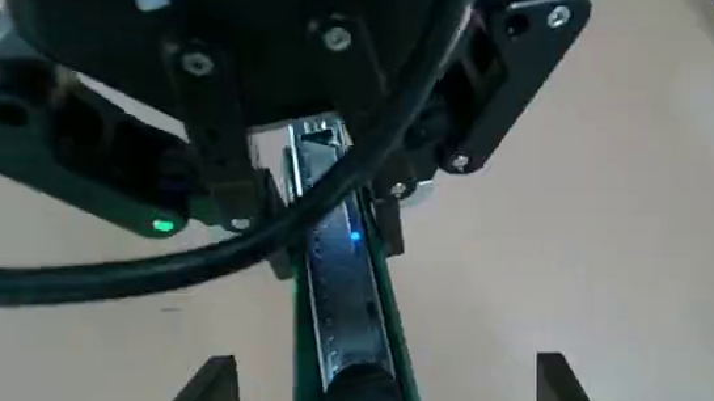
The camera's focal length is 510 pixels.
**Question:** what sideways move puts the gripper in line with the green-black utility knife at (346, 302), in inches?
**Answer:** left 0.5 in

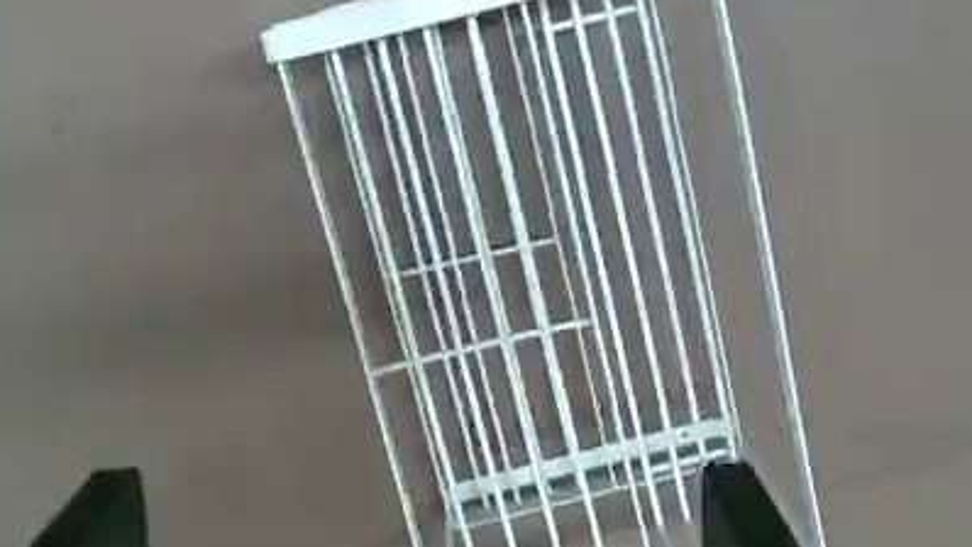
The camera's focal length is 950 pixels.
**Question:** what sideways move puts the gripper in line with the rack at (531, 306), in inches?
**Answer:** right 1.4 in

